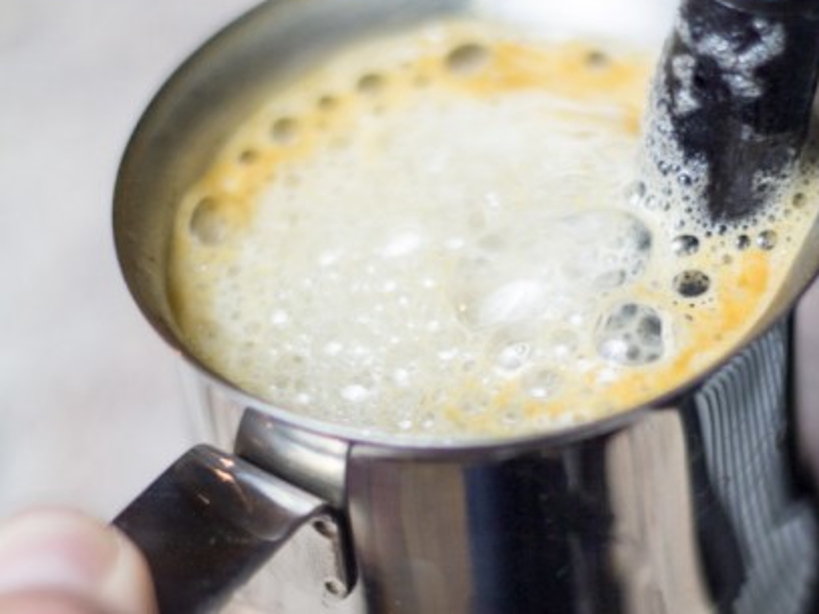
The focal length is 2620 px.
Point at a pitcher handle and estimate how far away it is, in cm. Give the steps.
Location: (216, 532)
Edges: (149, 568), (302, 488)
Apparent size = sqrt((302 - 149)**2 + (568 - 488)**2) = 173 px
Real size ~ 1.8 cm
Distance from the camera = focal length * real size / apparent size = 2620 * 1.8 / 173 = 27.3 cm
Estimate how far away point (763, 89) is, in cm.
27.8
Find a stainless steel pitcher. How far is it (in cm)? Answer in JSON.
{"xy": [496, 572], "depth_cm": 28.4}
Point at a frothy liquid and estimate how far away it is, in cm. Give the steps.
Location: (465, 246)
Edges: (176, 240), (797, 246)
Apparent size = sqrt((797 - 176)**2 + (246 - 240)**2) = 621 px
Real size ~ 7.2 cm
Distance from the camera = focal length * real size / apparent size = 2620 * 7.2 / 621 = 30.4 cm
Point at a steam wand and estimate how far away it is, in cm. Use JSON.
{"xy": [755, 21], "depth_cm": 27.0}
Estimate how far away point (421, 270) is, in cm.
30.4
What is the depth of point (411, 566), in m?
0.283
